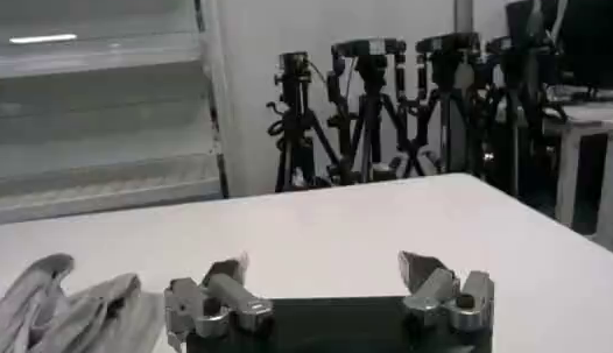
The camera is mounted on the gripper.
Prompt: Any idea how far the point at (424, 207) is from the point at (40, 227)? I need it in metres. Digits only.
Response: 0.65

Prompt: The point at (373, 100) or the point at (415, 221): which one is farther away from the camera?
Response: point at (373, 100)

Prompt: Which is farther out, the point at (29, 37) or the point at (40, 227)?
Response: point at (29, 37)

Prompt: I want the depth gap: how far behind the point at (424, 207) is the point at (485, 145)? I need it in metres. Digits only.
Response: 0.68

